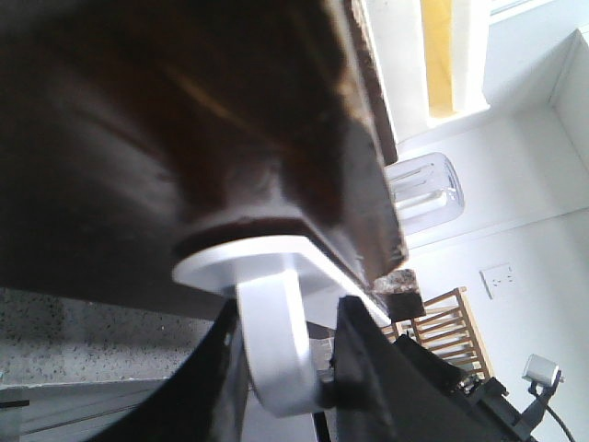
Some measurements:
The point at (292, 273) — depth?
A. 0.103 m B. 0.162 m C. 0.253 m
A. 0.103 m
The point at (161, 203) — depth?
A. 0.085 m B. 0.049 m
A. 0.085 m
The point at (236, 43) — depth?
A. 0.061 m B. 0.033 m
A. 0.061 m
